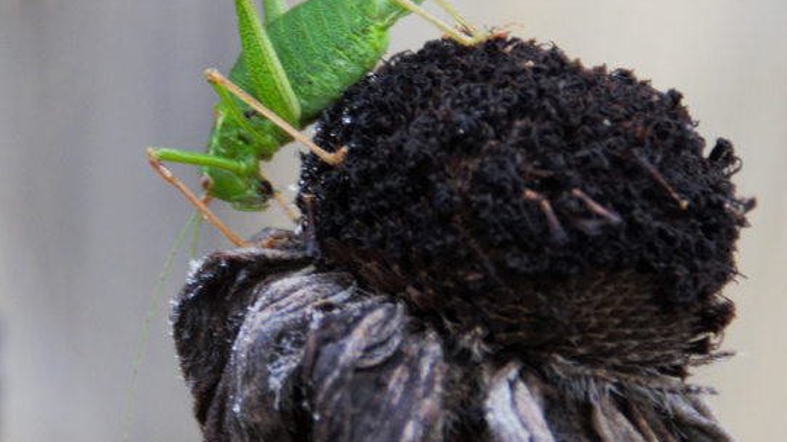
The distance between the lens and the dark brown seed cone at (530, 203) is 5 cm.
The range from the camera to pixel (530, 378) is 6 cm.
The distance from the dried flower head at (503, 420) to the dark brown seed cone at (530, 203) is 1 cm.
Between pixel (297, 436) and pixel (494, 270), the distance is 1 cm.
The estimated depth of the dried flower head at (503, 420) from the camera is 5 cm.
Pixel (203, 293) is at a depth of 6 cm.
